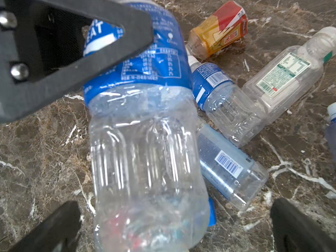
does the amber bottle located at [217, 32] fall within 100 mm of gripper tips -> no
